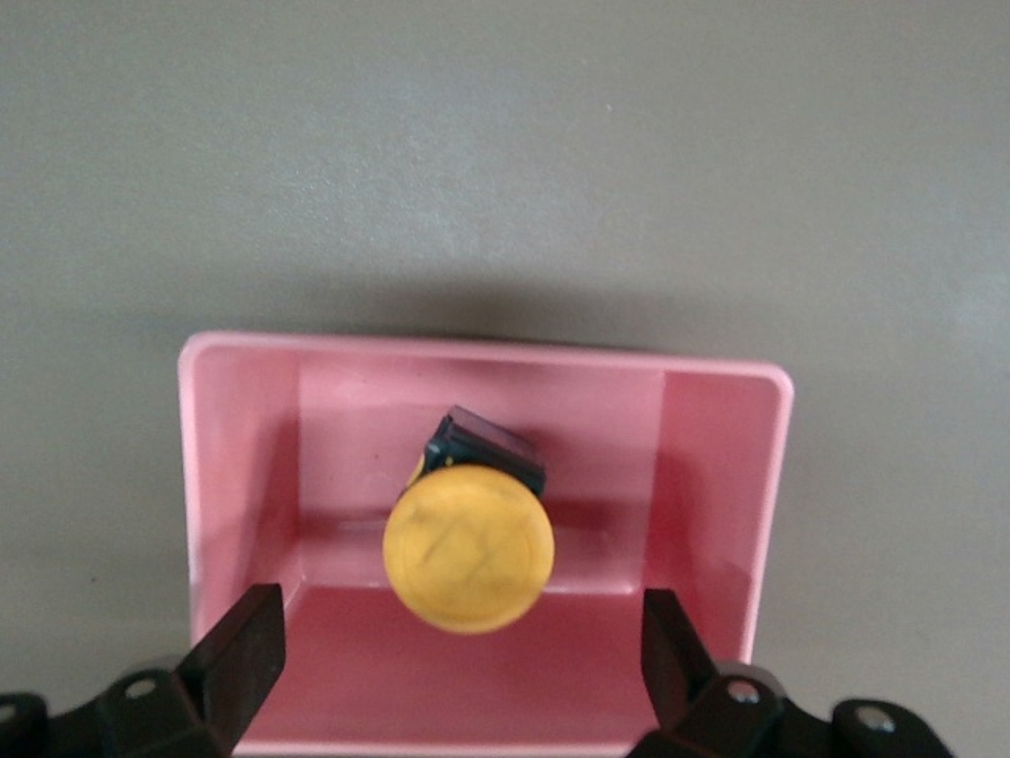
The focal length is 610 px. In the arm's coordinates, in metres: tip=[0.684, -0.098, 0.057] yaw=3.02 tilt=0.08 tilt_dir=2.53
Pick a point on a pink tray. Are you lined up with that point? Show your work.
Pink tray: pixel (306, 430)
Going straight down, the gripper lands at: (466, 524)
Error right in the picture ≈ -0.053 m
Error up in the picture ≈ 0.037 m
Picture right, in the arm's axes = (cos(yaw), sin(yaw)) = (cos(3.02), sin(3.02)) = (-0.993, 0.121)
Picture up, in the arm's axes = (-sin(yaw), cos(yaw)) = (-0.121, -0.993)
Move = error right × picture right + error up × picture up = -0.053 × (-0.993, 0.121) + 0.037 × (-0.121, -0.993) = (0.048, -0.043) m
Goal = tip + move = (0.684, -0.098) + (0.048, -0.043) = (0.732, -0.141) m
Length of the move = √(0.048² + (-0.043)²) = 0.064 m
Lined up (within 0.02 m)? 0.064 ≥ 0.02, so no
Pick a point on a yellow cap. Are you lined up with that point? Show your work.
Yellow cap: pixel (467, 540)
Going straight down, the gripper lands at: (466, 524)
Error right in the picture ≈ 0.000 m
Error up in the picture ≈ 0.029 m, ignoring height (the point only appears below the landing spot because of the viewpoint)
Picture right, in the arm's axes = (cos(yaw), sin(yaw)) = (cos(3.02), sin(3.02)) = (-0.993, 0.121)
Picture up, in the arm's axes = (-sin(yaw), cos(yaw)) = (-0.121, -0.993)
Move = error right × picture right + error up × picture up = 0.000 × (-0.993, 0.121) + 0.029 × (-0.121, -0.993) = (-0.004, -0.029) m
Goal = tip + move = (0.684, -0.098) + (-0.004, -0.029) = (0.680, -0.127) m
Length of the move = √((-0.004)² + (-0.029)²) = 0.029 m
Lined up (within 0.02 m)? 0.029 ≥ 0.02, so no
